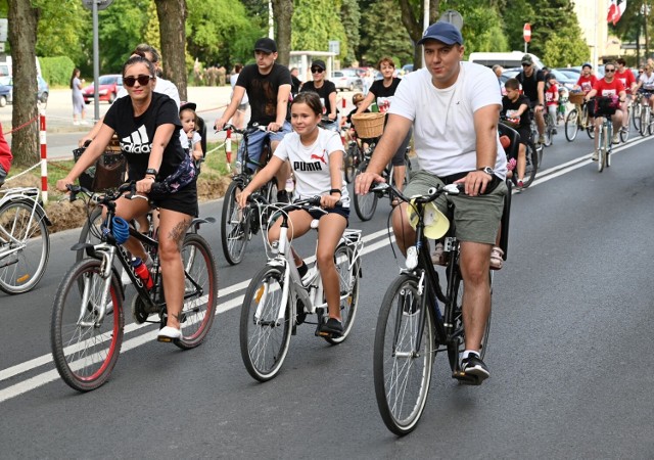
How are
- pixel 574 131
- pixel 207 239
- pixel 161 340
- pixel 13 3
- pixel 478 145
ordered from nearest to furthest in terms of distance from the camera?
pixel 478 145 → pixel 161 340 → pixel 207 239 → pixel 13 3 → pixel 574 131

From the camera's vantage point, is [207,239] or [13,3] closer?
[207,239]

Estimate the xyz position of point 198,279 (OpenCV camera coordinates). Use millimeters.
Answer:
(-828, 320, 7332)

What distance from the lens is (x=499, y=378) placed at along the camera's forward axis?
6469mm

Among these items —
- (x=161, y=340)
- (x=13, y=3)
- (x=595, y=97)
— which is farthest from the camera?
(x=595, y=97)

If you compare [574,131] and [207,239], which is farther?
[574,131]

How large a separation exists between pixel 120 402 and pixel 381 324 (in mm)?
1671

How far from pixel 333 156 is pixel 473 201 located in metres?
1.47

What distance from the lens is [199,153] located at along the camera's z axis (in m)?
11.2

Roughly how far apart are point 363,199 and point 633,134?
18305mm

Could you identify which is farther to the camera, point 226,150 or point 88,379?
point 226,150

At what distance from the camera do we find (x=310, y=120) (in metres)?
7.03

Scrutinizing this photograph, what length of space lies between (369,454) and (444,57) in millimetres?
1973

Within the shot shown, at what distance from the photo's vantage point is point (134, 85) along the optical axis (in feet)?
21.7

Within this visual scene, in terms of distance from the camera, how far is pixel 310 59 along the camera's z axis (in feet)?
203

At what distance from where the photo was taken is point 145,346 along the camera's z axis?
7.26 metres

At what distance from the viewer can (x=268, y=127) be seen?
10.7 meters

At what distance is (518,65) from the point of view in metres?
50.2

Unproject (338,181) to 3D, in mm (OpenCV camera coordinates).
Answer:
(71, -293, 6848)

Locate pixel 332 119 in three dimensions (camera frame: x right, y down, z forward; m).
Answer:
(0.08, -1.61, 16.48)

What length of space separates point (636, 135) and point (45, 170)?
19.6 meters

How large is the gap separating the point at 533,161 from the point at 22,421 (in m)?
12.8

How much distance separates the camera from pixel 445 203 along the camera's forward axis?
227 inches
